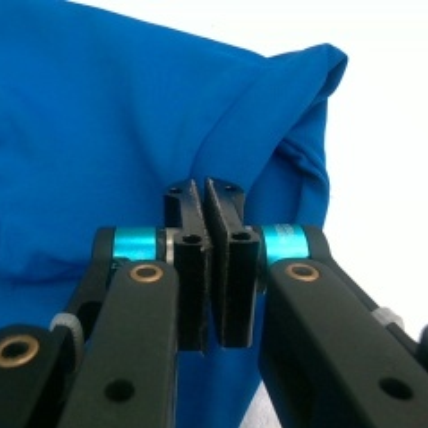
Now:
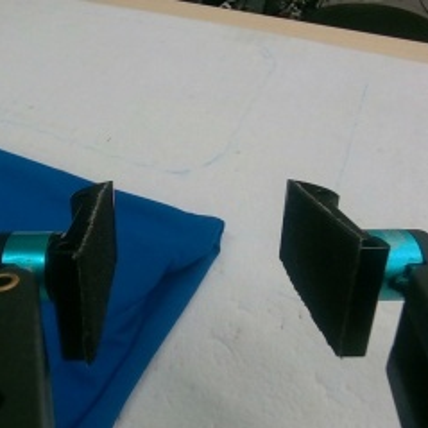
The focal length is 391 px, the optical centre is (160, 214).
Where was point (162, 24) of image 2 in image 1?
out of view
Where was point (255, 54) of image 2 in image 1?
out of view
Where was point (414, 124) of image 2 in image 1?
out of view
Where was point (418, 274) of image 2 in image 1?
on the gripper
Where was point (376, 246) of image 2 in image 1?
on the gripper
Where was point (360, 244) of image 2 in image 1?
on the gripper
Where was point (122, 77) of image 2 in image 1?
out of view
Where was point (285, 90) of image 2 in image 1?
out of view
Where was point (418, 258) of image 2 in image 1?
on the gripper
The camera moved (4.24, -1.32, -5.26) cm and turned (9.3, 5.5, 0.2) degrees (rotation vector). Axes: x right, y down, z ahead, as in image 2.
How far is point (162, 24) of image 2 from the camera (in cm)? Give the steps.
In image 1: out of view, so can't triangulate
Depth by eye ≈ 37.7 cm
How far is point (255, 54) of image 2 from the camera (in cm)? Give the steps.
In image 1: out of view, so can't triangulate
Depth by eye ≈ 33.1 cm
